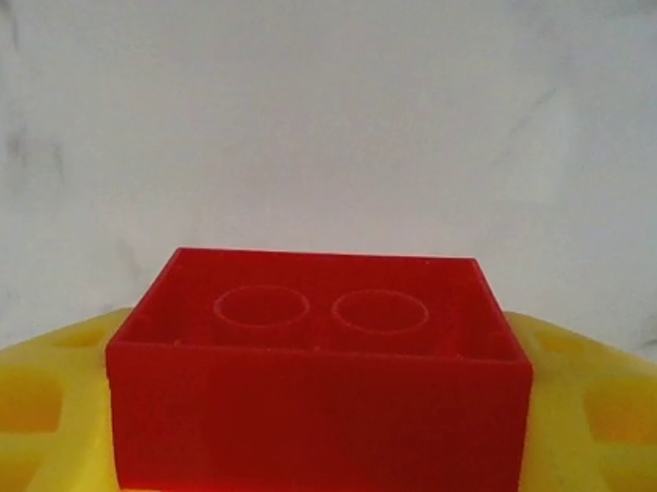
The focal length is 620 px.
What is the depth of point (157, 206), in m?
0.133
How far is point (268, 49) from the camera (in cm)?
12.7
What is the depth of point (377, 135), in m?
0.130
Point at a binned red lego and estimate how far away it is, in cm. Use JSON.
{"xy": [309, 380], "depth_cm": 6.5}
